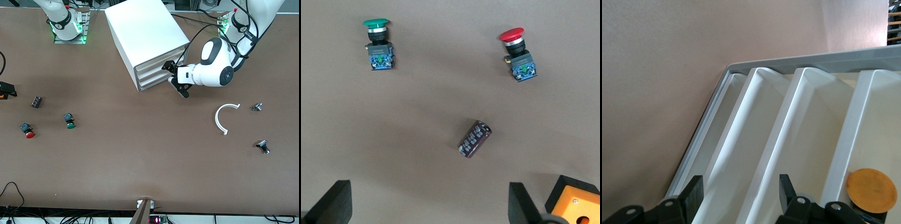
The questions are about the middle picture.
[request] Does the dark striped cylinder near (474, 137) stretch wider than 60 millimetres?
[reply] No
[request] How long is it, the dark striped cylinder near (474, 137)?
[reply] About 67 millimetres
